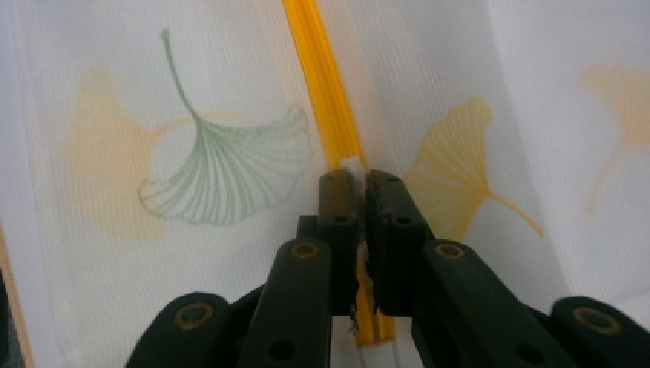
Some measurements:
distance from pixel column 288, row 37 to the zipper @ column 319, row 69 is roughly 1.3 cm
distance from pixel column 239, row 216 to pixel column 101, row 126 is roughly 4.8 cm
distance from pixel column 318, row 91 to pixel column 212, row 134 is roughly 3.4 cm
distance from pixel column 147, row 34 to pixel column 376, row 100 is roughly 8.1 cm
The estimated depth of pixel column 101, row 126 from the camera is 9.6 cm.
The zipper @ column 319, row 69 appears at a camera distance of 10.3 cm.
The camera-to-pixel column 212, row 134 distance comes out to 9.7 cm.
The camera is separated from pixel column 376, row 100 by 10.5 cm.
